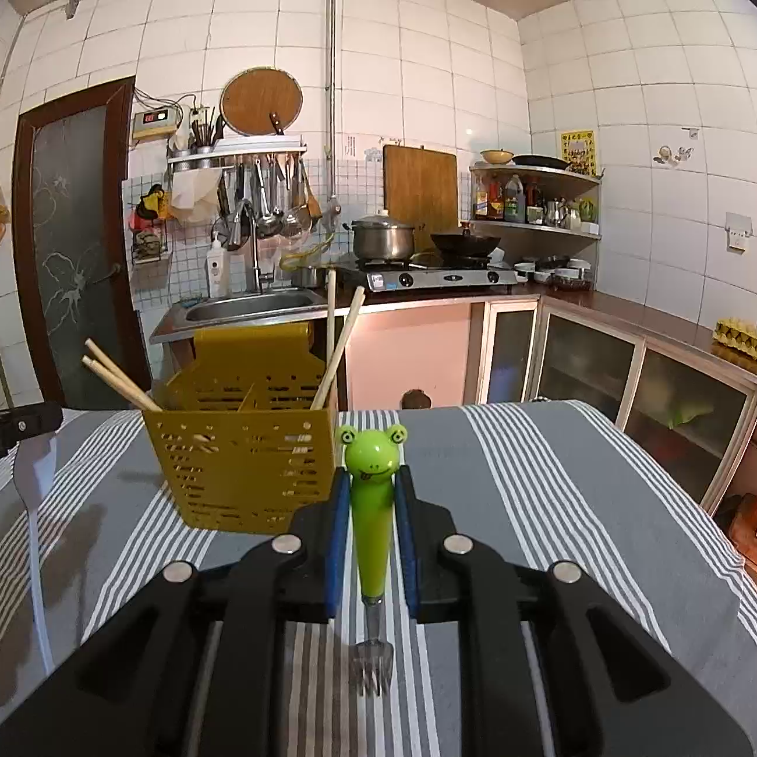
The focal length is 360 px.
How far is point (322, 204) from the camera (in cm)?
145.9
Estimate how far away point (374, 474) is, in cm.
11.0
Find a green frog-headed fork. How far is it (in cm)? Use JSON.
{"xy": [372, 524], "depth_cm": 11.9}
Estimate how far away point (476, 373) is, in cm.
149.0
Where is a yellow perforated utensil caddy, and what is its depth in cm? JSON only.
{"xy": [247, 460], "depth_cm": 25.4}
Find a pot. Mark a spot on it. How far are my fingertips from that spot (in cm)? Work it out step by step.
Where the fingertips would meet: at (372, 481), depth ≈ 12.9 cm
Pot: at (384, 239), depth ≈ 127.8 cm
Forward = object depth - fingertip depth = 127.8 - 12.9 = 114.9 cm
Right of the fingertips ≈ 5.2 cm
Down from the fingertips ≈ -57.4 cm
Total distance = √(forward² + right² + down²) = √(114.9² + 5.2² + (-57.4)²) = 128.5 cm
